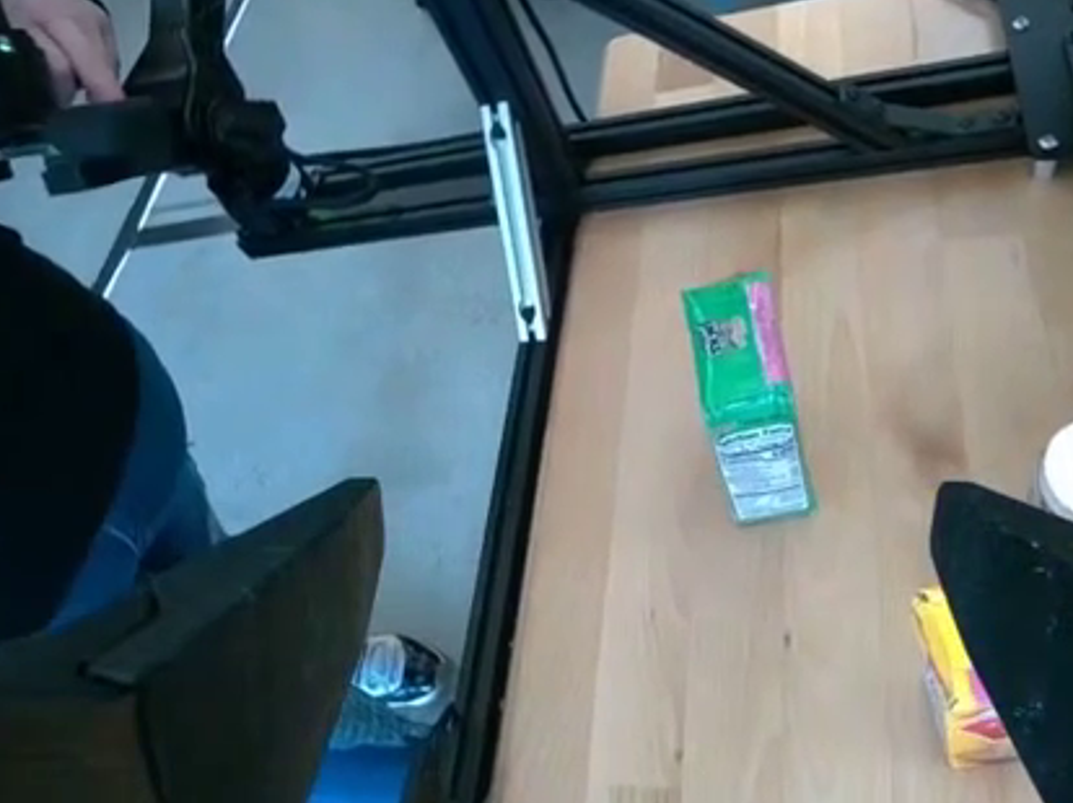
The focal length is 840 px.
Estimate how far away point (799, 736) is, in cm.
38.9
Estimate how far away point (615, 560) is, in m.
0.47
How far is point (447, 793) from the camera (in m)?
0.41
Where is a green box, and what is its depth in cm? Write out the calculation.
Location: (747, 433)
Opposite edges: (700, 407), (792, 390)
Span in the image = sqrt((792 - 700)**2 + (407 - 390)**2) = 94 px
Actual span ~ 3.8 cm
Distance from the camera = focal length * actual span / span in the image = 840 * 3.8 / 94 = 34.0 cm
